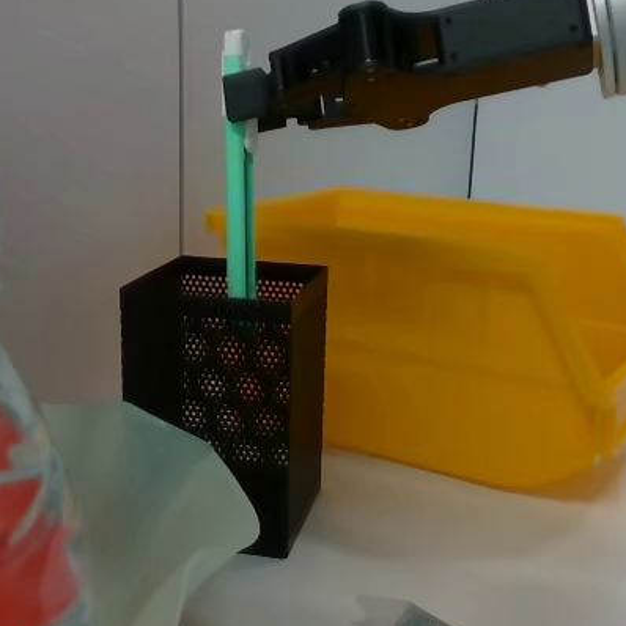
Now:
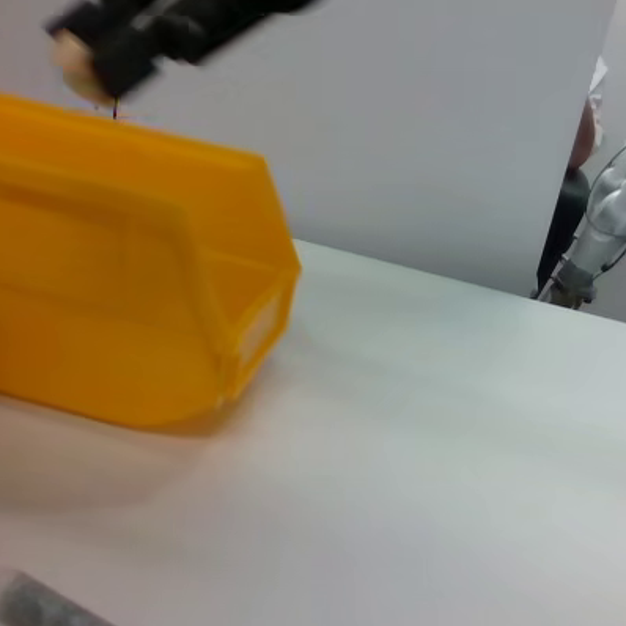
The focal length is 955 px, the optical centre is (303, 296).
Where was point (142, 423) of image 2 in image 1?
[517, 484]
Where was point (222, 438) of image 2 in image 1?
[602, 501]
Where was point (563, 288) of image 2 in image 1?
out of view
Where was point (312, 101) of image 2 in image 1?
out of view
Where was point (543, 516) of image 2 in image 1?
out of view
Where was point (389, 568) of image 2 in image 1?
out of view
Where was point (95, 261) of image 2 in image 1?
[460, 321]
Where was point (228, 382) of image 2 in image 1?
[605, 438]
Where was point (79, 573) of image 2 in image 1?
[467, 615]
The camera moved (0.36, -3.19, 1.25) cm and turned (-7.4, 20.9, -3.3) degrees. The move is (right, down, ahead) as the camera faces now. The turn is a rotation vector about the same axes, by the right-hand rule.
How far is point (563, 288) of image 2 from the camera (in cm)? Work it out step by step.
Match in image 1: out of view, so can't triangulate
Depth: about 204.5 cm
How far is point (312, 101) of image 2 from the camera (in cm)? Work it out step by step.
Match in image 1: out of view, so can't triangulate
Depth: about 84.1 cm
